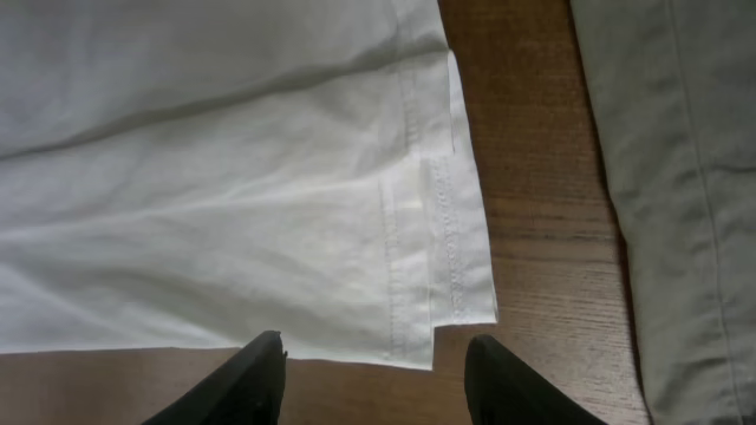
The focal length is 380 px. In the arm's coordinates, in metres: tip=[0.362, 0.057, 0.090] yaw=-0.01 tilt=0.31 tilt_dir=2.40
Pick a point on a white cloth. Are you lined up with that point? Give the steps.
White cloth: pixel (240, 189)
Where the gripper would land: (422, 238)
Offset right in the image: about -0.099 m
Offset up in the image: about 0.020 m
Image right, in the arm's axes = (cos(yaw), sin(yaw)) = (cos(-0.01), sin(-0.01)) = (1.000, -0.010)
Image up, in the arm's axes = (-sin(yaw), cos(yaw)) = (0.010, 1.000)
Move = offset right * image right + offset up * image up = -0.099 * (1.000, -0.010) + 0.020 * (0.010, 1.000) = (-0.099, 0.021) m
Target = tip + move = (0.362, 0.057) + (-0.099, 0.021) = (0.263, 0.078) m
Length of the move = sqrt((-0.099)^2 + 0.021^2) = 0.101 m
Lined up (within 0.02 m)? 0.101 >= 0.02, so no
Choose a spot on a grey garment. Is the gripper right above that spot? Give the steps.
Grey garment: pixel (667, 51)
Where the gripper would land: (422, 238)
Offset right in the image: about 0.091 m
Offset up in the image: about 0.083 m
Image right, in the arm's axes = (cos(yaw), sin(yaw)) = (cos(-0.01), sin(-0.01)) = (1.000, -0.010)
Image up, in the arm's axes = (-sin(yaw), cos(yaw)) = (0.010, 1.000)
Move = offset right * image right + offset up * image up = 0.091 * (1.000, -0.010) + 0.083 * (0.010, 1.000) = (0.092, 0.082) m
Target = tip + move = (0.362, 0.057) + (0.092, 0.082) = (0.454, 0.139) m
Length of the move = sqrt(0.092^2 + 0.082^2) = 0.123 m
Lined up (within 0.02 m)? 0.123 >= 0.02, so no
